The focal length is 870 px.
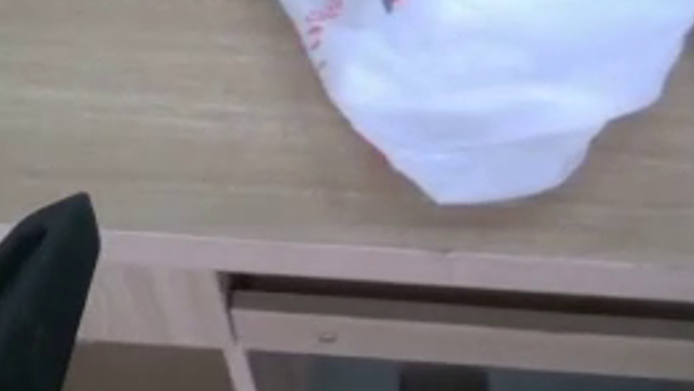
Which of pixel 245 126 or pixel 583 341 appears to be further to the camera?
pixel 583 341

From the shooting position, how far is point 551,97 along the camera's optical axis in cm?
37.5

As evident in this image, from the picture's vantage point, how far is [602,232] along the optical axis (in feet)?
1.311

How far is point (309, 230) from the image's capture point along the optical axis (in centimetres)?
39.8

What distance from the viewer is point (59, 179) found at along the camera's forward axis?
41.5 cm

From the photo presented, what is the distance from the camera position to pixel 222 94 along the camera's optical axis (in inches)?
17.62

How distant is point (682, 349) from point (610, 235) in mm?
131

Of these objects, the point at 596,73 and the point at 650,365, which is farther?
the point at 650,365

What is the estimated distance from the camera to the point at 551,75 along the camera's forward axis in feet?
1.190

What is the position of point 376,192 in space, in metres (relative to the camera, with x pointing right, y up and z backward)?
(0.014, 0.000, -0.411)

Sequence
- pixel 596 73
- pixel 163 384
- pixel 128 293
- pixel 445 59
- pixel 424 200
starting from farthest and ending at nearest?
pixel 163 384
pixel 128 293
pixel 424 200
pixel 596 73
pixel 445 59

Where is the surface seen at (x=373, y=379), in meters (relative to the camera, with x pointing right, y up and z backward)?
(0.035, -0.234, -1.091)

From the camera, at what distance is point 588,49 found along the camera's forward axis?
13.94 inches

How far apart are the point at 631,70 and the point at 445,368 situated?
0.762 meters

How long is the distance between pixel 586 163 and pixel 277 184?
150 mm

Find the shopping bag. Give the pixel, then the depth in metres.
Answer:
(485, 78), 0.352 metres

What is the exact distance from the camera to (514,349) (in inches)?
19.46

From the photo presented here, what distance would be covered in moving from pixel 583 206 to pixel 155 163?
204 mm
